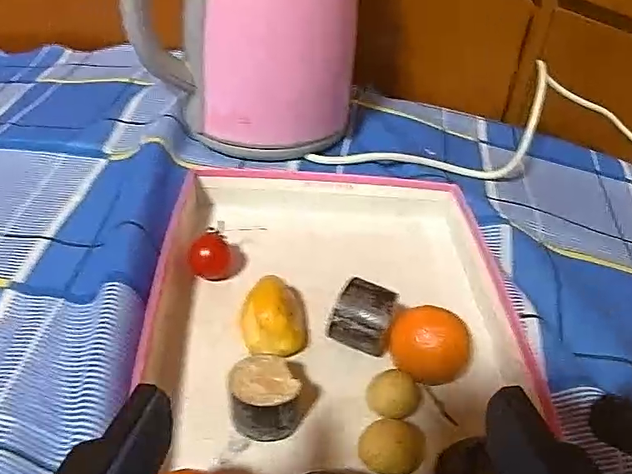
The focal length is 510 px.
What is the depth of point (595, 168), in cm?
48.7
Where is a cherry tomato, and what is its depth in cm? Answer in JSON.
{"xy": [208, 256], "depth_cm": 28.5}
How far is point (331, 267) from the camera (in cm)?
31.7
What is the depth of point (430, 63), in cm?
52.9
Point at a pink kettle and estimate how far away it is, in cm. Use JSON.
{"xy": [264, 68], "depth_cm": 35.8}
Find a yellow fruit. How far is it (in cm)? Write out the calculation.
Pixel: (273, 324)
Edge pixels: (240, 315), (303, 315)
Apparent span = 303 - 240 = 63 px
Physical span ~ 3.2 cm
Distance from the camera = focal length * physical span / apparent span = 510 * 3.2 / 63 = 25.9 cm
